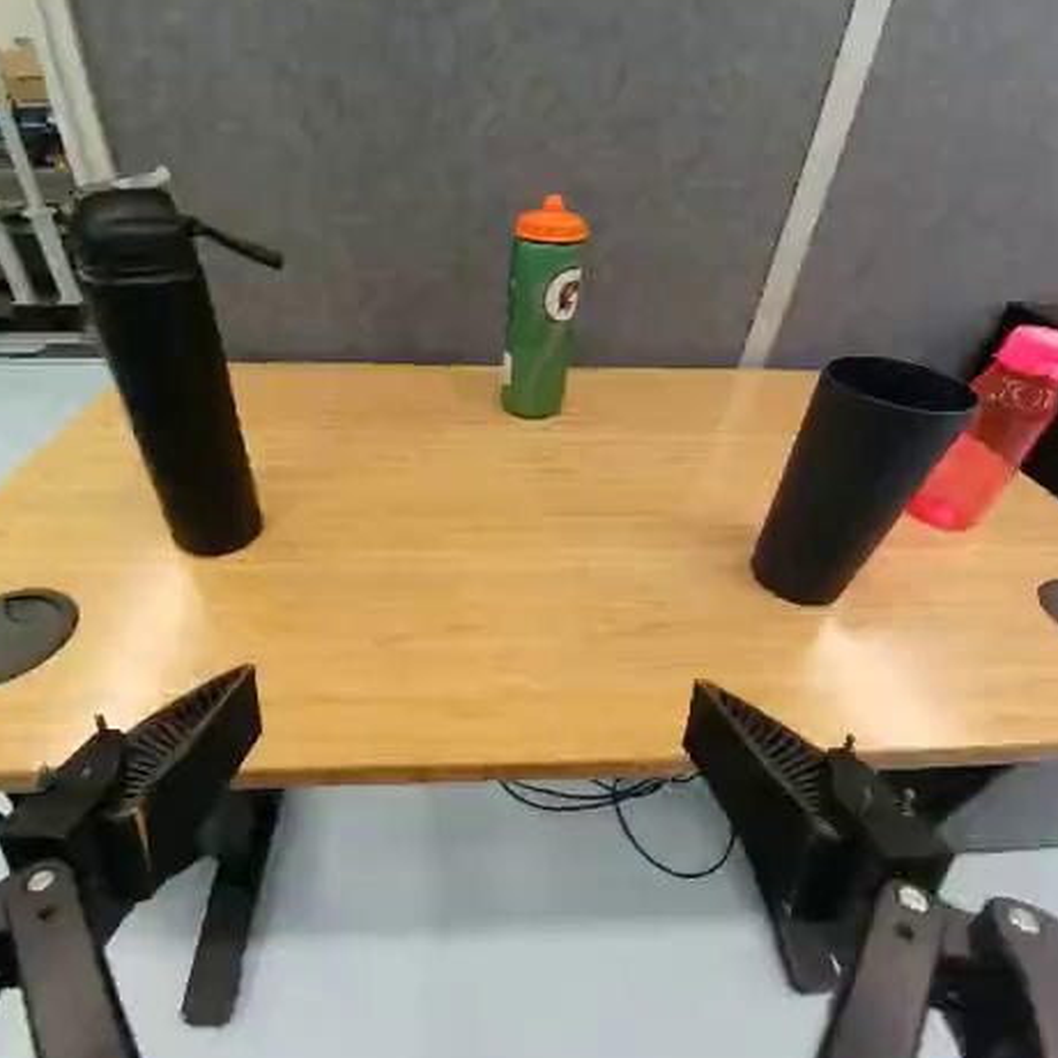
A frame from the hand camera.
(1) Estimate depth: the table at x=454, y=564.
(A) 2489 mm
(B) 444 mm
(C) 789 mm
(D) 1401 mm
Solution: B
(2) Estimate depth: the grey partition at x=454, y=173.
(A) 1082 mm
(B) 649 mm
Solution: B
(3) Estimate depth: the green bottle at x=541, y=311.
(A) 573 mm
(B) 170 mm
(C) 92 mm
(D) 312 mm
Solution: A
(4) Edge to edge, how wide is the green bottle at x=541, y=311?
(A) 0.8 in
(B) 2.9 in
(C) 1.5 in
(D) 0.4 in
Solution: B
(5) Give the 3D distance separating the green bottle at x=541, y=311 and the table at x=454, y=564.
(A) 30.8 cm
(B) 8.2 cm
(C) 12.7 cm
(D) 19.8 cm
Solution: A
